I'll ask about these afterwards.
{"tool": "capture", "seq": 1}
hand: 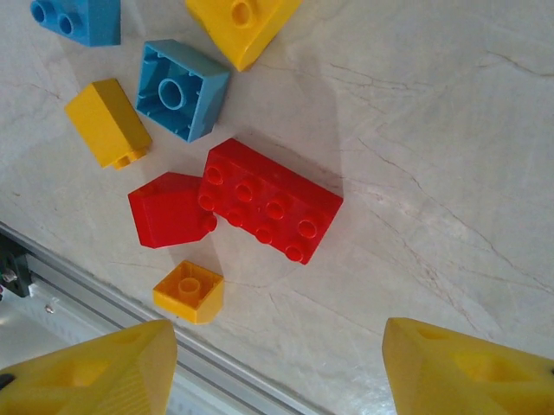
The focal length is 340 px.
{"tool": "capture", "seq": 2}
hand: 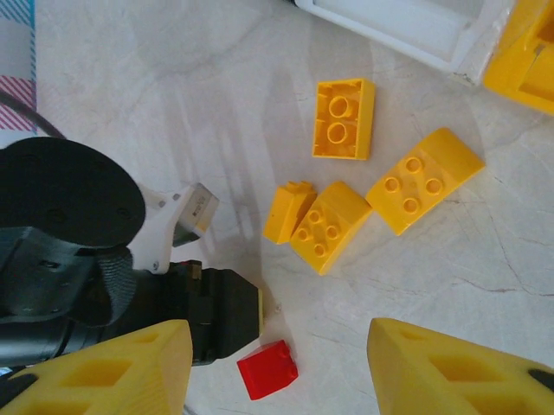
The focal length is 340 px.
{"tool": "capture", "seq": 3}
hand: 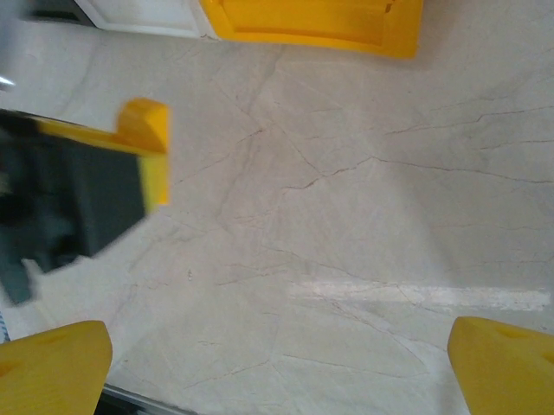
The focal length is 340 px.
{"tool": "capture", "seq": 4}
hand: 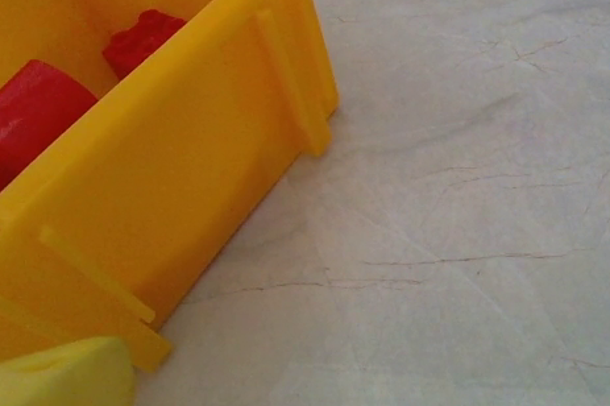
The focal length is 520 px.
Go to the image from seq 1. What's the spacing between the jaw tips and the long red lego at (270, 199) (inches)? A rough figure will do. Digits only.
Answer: 3
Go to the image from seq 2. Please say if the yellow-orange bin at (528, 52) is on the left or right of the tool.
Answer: right
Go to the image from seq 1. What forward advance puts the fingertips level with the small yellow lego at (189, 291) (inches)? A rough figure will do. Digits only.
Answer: 4
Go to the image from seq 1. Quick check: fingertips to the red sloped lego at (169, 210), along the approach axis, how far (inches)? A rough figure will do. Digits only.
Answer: 3
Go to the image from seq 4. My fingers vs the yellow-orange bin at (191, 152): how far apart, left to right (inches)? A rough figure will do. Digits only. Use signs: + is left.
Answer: 2
